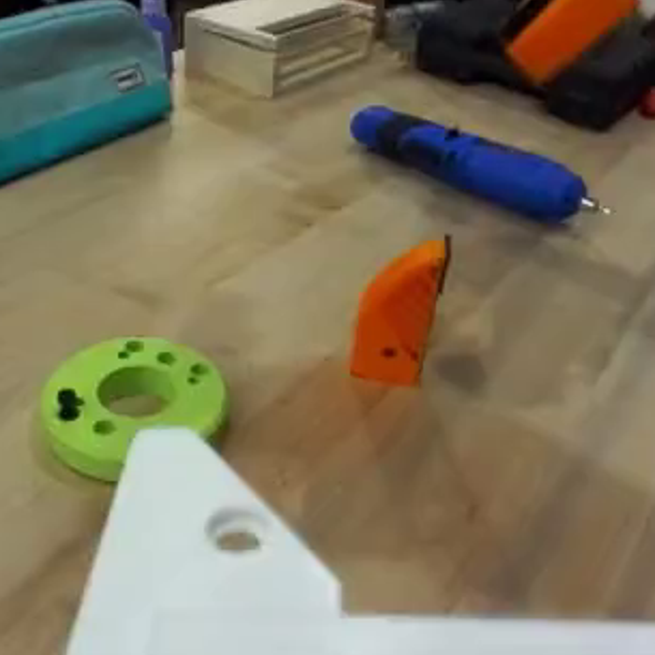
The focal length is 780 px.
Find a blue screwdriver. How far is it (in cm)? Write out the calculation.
Location: (471, 164)
Endpoints: (461, 191), (479, 136)
Apparent size = sqrt((479 - 461)^2 + (191 - 136)^2) = 58 px
True size: about 4.7 cm
Depth = focal length * true size / apparent size = 780 * 4.7 / 58 = 63.2 cm
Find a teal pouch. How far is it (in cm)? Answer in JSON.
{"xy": [31, 82], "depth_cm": 57.8}
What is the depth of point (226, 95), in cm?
75.9
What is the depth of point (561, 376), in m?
0.472
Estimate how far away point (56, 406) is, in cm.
36.9
